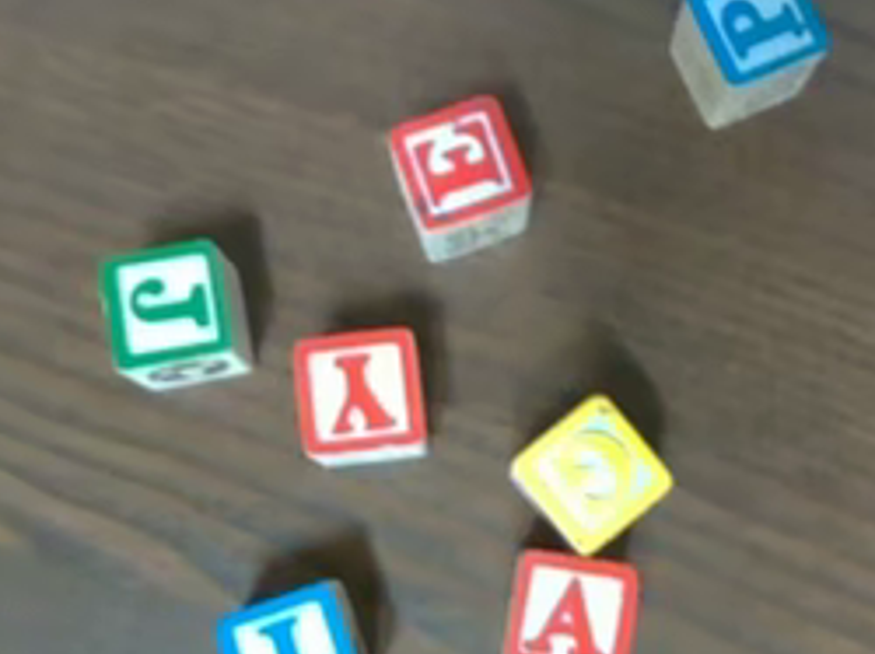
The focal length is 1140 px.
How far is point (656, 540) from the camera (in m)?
0.32
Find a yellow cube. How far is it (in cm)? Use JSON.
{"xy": [593, 480], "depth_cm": 28.6}
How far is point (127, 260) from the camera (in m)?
0.29
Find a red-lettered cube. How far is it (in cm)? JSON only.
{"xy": [453, 152], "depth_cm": 29.3}
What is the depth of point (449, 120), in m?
0.29
